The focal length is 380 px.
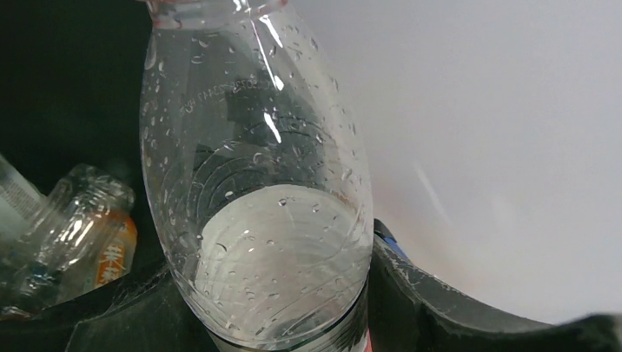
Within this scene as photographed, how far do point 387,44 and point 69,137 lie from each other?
309 millimetres

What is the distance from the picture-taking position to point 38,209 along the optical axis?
13.44 inches

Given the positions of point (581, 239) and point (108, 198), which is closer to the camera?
point (108, 198)

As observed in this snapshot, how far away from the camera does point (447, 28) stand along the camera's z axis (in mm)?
331

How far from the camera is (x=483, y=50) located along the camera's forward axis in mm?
345

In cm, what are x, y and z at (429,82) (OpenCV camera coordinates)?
(11.7, -9.3, 37.2)

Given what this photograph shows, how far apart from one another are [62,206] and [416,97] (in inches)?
14.13

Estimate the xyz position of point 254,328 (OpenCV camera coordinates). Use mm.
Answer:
(-14, 38, 92)

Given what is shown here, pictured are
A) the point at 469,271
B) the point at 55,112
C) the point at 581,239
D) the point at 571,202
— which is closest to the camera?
the point at 55,112

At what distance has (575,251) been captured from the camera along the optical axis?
23.41 inches

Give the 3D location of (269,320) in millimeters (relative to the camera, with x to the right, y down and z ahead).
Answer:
(-10, 35, 91)

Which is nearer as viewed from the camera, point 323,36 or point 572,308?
point 323,36

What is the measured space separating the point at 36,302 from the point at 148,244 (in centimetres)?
11.6

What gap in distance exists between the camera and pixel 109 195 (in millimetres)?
388

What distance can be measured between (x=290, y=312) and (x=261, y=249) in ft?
0.062

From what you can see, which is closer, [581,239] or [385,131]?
[385,131]

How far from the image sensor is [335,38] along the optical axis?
340 mm

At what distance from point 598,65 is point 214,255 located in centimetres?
41.1

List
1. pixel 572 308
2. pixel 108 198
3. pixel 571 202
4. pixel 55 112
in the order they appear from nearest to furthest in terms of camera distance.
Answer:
pixel 55 112 → pixel 108 198 → pixel 571 202 → pixel 572 308

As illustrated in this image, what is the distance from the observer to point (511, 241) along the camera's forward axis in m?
0.583

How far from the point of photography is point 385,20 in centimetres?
32.8

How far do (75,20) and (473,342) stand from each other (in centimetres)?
29.7

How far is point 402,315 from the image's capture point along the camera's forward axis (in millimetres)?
84
